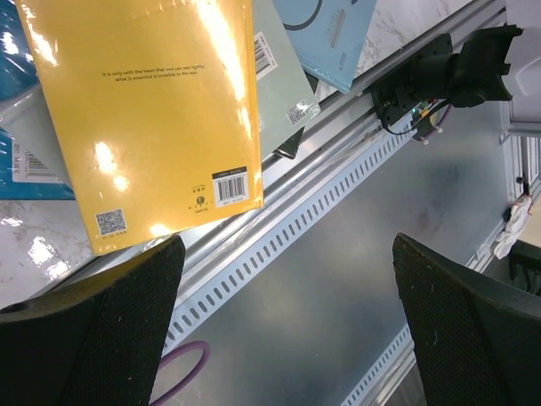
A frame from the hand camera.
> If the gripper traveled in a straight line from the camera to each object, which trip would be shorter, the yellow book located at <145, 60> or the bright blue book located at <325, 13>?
The yellow book.
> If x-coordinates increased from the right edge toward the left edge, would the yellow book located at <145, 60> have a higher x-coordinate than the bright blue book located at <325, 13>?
Yes.
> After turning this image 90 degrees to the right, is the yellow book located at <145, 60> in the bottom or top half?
Top.
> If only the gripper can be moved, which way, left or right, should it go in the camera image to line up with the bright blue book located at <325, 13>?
Right.
